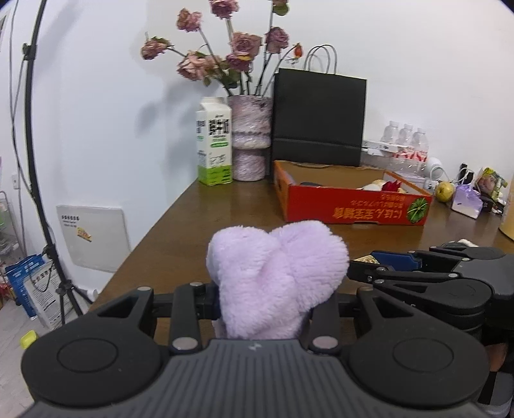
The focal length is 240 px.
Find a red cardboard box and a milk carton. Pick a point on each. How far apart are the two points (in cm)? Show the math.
Red cardboard box: pixel (334, 202), depth ≈ 40.9 cm
Milk carton: pixel (215, 115), depth ≈ 55.7 cm
Difference in the image plane ≈ 33.0 cm
Depth difference = 55.7 - 40.9 = 14.8 cm
Distance = sqrt(difference in the image plane^2 + depth difference^2) = sqrt(33.0^2 + 14.8^2) = 36.2 cm
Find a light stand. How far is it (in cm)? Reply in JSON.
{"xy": [66, 288], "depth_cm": 54.0}
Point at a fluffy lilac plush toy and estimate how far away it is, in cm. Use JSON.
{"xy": [272, 277], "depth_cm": 8.1}
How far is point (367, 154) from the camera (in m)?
0.630
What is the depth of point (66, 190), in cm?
81.5
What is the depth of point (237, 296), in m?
0.078
